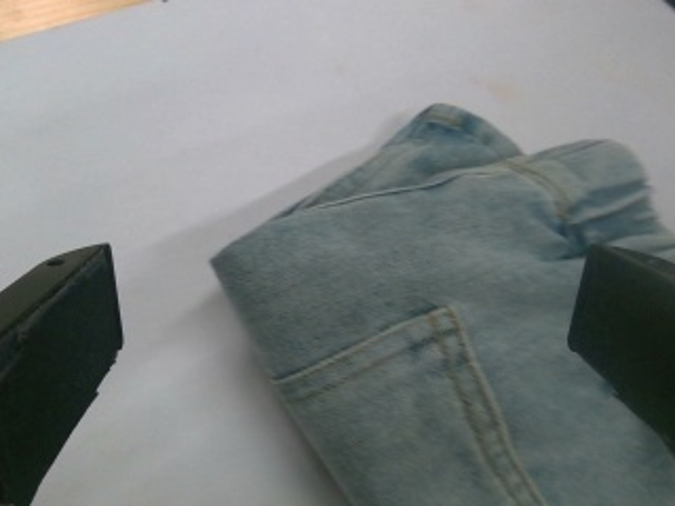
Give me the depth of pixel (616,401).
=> 171 millimeters
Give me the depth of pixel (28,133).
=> 179 millimeters
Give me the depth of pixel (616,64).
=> 347 millimeters
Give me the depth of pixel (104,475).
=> 141 millimeters
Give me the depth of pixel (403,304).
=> 141 millimeters
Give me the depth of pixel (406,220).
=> 152 millimeters
